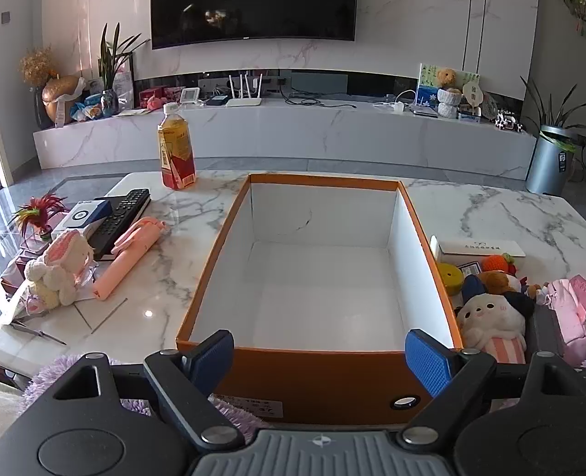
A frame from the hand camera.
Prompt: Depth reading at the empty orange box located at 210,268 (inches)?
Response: 12.1 inches from the camera.

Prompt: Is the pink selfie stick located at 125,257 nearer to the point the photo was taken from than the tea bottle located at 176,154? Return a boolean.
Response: true

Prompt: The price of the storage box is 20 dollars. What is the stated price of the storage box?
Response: 20 dollars

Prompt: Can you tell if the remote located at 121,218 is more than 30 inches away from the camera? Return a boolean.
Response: false

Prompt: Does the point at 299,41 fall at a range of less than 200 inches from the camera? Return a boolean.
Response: true

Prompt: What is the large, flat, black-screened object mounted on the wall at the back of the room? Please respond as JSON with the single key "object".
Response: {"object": "television"}

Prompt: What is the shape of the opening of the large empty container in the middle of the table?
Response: Roughly rectangular

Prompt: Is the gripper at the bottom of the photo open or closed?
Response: The gripper is open.

